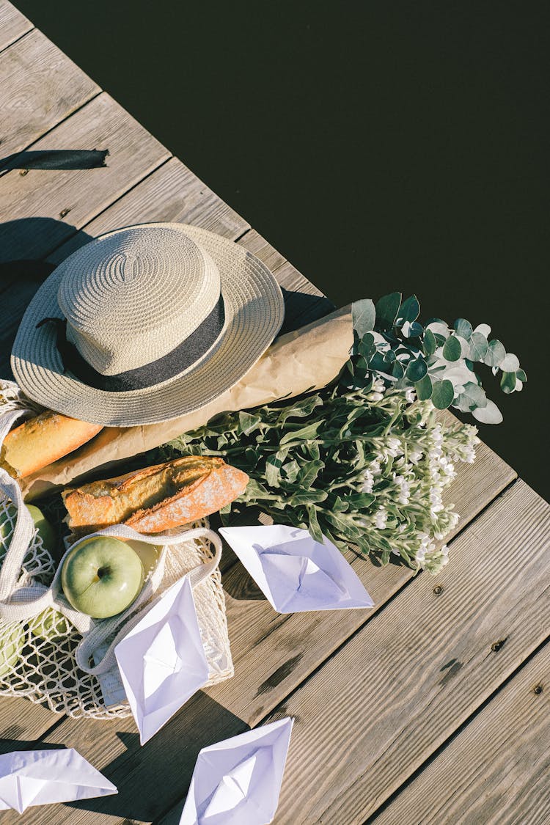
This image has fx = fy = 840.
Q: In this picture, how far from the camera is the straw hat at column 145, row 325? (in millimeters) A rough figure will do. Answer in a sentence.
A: Measured from the camera, the straw hat at column 145, row 325 is 891 millimeters away.
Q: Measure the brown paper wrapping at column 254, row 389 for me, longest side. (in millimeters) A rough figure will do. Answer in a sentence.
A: Judging from the image, the brown paper wrapping at column 254, row 389 is about 417 millimeters long.
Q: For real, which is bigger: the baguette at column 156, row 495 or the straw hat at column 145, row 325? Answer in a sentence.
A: Of the baguette at column 156, row 495 and the straw hat at column 145, row 325, the one you would call bigger is the straw hat.
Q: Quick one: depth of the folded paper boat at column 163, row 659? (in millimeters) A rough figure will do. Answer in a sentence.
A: Judging by eye, the folded paper boat at column 163, row 659 is 915 millimeters from the camera.
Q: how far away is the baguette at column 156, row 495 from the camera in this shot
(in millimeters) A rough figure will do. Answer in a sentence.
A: The picture puts the baguette at column 156, row 495 at a depth of 951 millimeters.
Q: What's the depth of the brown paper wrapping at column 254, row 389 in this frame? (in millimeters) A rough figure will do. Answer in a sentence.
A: The depth of the brown paper wrapping at column 254, row 389 is 970 millimeters.
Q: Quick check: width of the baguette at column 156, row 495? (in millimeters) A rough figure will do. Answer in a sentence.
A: The span of the baguette at column 156, row 495 from edge to edge is 72 millimeters.
